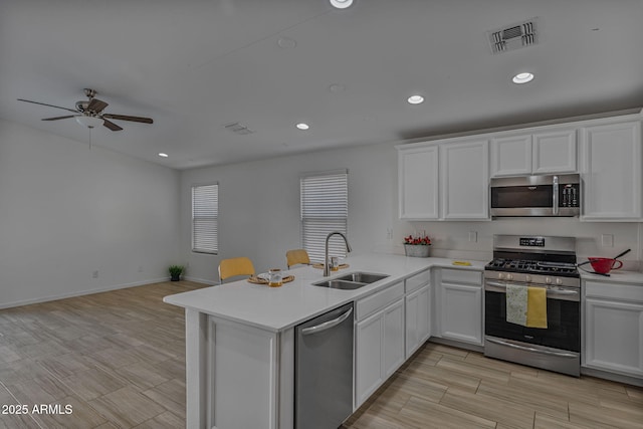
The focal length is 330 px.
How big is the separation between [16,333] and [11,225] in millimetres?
2115

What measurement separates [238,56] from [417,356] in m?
3.46

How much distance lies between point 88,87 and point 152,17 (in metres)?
1.94

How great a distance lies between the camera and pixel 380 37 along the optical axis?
8.09ft

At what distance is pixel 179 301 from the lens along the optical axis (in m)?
2.08

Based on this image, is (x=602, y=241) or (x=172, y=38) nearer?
(x=172, y=38)

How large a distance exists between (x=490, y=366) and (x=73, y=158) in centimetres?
732

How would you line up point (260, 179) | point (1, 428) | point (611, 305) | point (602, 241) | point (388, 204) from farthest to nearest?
point (260, 179) → point (388, 204) → point (602, 241) → point (611, 305) → point (1, 428)

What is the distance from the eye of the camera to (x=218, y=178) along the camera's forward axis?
696 cm

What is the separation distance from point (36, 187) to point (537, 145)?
7445 millimetres

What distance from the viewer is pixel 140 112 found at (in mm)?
4465

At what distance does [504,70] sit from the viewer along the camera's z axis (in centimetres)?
274

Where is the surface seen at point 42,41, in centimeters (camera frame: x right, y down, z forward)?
(-253, -157, 295)

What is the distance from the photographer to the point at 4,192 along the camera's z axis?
17.2 feet

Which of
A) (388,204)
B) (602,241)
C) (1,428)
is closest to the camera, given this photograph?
(1,428)

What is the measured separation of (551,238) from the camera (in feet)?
11.6

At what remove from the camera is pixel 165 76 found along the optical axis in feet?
11.2

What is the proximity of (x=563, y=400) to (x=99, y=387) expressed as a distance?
12.8 ft

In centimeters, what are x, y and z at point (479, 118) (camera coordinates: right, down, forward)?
(180, -109, 369)

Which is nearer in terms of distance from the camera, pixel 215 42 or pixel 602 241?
pixel 215 42

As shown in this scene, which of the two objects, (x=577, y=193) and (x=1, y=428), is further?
(x=577, y=193)

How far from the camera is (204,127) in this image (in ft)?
15.7

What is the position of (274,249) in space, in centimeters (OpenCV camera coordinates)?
(-87, 65, 605)
